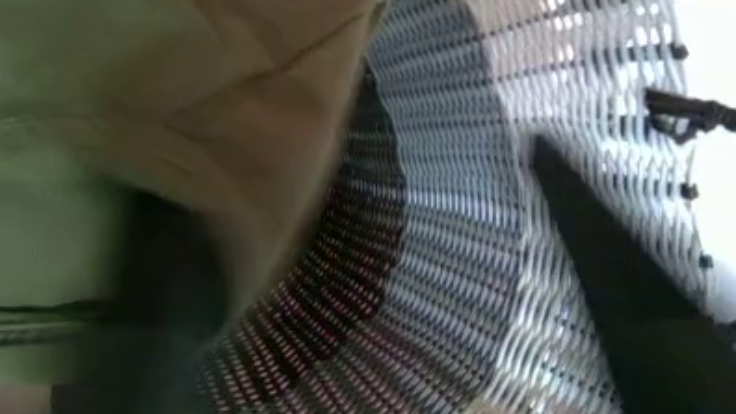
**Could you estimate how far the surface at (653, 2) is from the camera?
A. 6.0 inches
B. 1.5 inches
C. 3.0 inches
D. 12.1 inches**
D

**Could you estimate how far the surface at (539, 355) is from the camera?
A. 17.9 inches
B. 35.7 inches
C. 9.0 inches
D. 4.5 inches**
A

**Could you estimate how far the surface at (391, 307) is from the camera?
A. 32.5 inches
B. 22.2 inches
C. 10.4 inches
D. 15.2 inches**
B

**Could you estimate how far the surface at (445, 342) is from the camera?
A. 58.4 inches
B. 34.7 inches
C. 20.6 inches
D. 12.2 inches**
C

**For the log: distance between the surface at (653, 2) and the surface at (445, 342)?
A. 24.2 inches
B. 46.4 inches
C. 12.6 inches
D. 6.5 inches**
C

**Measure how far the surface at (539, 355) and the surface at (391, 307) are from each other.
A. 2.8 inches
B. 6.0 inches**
B

